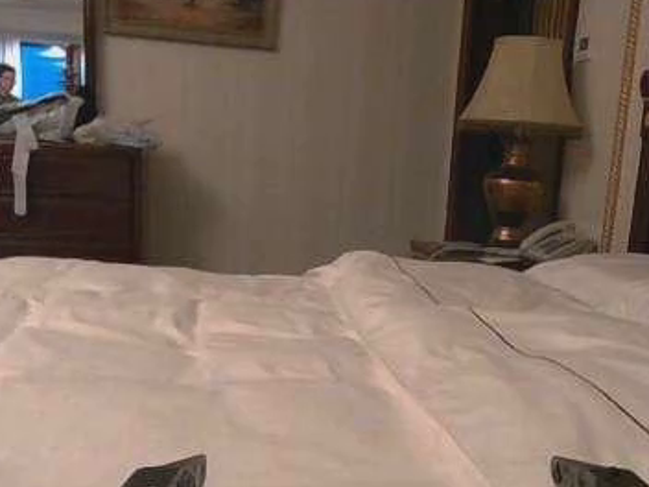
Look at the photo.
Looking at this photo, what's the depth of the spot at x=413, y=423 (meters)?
0.790
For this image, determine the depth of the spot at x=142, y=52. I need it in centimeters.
362.3
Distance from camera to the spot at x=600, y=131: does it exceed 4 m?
no
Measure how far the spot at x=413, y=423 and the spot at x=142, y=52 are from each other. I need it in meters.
3.203
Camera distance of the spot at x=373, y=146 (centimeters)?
389.8
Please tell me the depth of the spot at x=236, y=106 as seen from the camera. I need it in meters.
3.740
